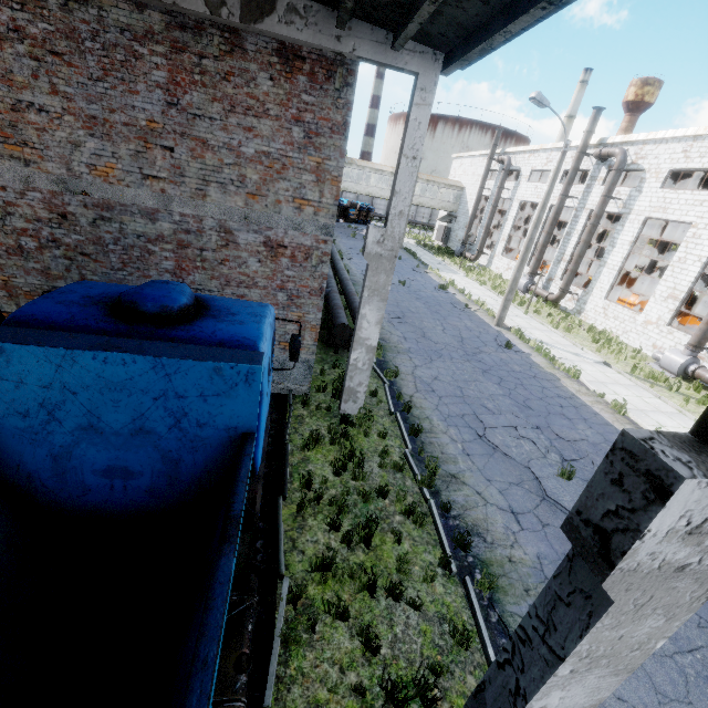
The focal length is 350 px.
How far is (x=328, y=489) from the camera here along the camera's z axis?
23.7ft

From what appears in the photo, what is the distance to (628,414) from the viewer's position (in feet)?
41.3

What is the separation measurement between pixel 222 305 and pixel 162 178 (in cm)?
420

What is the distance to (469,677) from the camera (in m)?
4.79

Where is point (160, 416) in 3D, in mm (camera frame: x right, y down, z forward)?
(-2026, 656, 3715)

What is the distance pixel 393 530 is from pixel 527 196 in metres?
34.2

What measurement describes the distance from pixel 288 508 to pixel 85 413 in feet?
13.5

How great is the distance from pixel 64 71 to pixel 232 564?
871 centimetres

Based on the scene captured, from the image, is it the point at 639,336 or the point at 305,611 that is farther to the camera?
the point at 639,336

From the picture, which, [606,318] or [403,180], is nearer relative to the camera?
[403,180]

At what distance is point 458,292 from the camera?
82.6 feet

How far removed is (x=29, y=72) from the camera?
6277 mm

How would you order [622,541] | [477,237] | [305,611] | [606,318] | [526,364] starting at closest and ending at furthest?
1. [622,541]
2. [305,611]
3. [526,364]
4. [606,318]
5. [477,237]

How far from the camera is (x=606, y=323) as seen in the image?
22.7 meters

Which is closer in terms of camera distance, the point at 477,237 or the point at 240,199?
the point at 240,199

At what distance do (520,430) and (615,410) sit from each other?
5.24 metres

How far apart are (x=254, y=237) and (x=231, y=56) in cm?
321

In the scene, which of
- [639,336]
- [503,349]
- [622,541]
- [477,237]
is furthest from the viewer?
[477,237]

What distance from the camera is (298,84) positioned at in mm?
6859

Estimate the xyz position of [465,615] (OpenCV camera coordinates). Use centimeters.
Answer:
(172, 406, 549)

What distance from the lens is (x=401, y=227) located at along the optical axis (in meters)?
7.60

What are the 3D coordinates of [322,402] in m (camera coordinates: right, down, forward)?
(-0.89, 1.35, 9.96)

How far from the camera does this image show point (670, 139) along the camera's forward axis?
19.9 m
